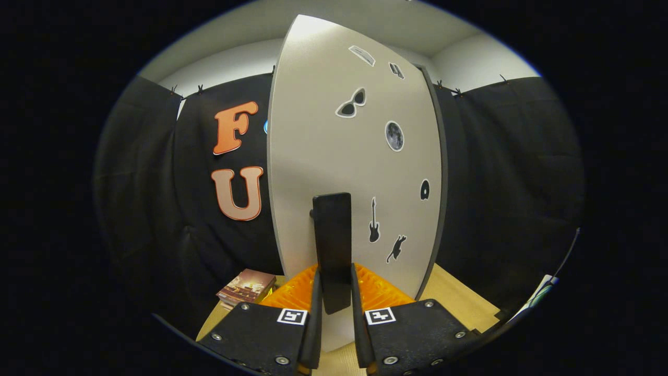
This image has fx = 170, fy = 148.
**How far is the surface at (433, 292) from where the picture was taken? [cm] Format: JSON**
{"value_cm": 54.5}

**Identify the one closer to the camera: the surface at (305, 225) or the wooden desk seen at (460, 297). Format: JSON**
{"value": "surface at (305, 225)"}

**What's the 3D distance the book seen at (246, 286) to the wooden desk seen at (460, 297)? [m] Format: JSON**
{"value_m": 0.852}

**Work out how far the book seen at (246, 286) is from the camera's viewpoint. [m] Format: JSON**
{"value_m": 0.476}

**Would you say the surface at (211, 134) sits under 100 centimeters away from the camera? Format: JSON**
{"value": true}

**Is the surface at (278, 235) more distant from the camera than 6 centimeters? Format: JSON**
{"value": true}

